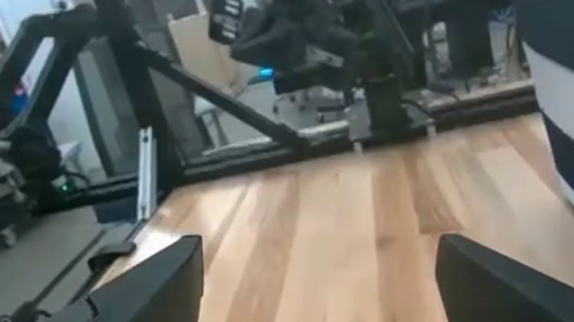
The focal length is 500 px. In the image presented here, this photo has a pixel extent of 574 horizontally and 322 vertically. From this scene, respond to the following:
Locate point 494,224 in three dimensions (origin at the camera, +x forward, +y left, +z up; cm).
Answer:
(46.4, -19.3, -5.9)

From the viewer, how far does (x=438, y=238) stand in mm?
467

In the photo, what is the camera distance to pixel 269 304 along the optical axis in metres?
0.437

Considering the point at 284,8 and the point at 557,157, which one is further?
the point at 284,8

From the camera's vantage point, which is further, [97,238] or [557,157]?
[97,238]

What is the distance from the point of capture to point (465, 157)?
0.628 meters

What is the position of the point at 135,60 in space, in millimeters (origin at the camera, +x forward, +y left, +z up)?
(751, 230, 152)

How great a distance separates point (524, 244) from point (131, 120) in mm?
597

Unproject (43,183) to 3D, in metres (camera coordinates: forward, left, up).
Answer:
(0.857, 0.427, -0.039)

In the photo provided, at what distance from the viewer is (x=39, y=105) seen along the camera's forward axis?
0.843 metres

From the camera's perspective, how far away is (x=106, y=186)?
876mm

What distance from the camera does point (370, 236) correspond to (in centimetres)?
50.3

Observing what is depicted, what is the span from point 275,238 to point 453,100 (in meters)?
0.409

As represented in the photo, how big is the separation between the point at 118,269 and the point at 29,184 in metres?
0.386

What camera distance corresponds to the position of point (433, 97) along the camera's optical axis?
2.722 ft

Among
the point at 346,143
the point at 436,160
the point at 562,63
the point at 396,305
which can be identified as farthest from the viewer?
the point at 346,143

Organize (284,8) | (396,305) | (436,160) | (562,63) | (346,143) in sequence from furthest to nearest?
(346,143)
(436,160)
(284,8)
(396,305)
(562,63)

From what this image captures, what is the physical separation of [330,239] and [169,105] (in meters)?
0.397

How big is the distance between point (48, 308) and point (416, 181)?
443mm

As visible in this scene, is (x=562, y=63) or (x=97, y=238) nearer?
(x=562, y=63)

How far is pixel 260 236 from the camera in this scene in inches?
22.40

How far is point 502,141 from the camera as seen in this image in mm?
639

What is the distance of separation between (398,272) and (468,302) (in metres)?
0.354
